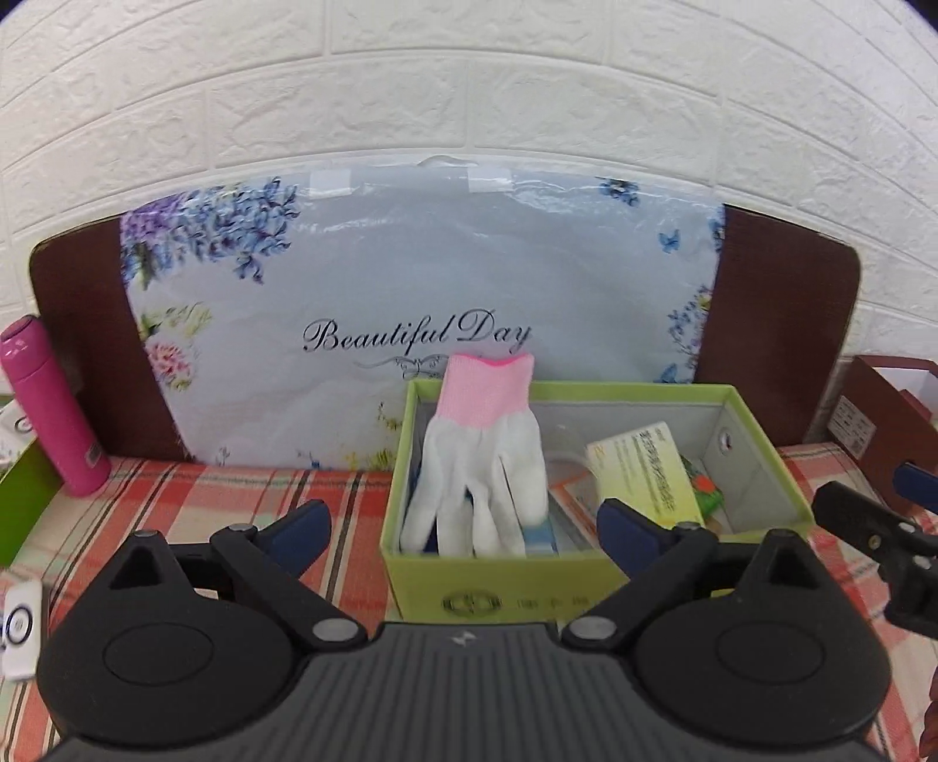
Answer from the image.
Q1. Determine the physical width of the pink cuff. [centimetres]
A1. About 6.4 cm across.

Q2. how far between the green open box seen at (757, 434) and the yellow medicine carton seen at (642, 472)
[centimetres]
A2. 10.7 cm

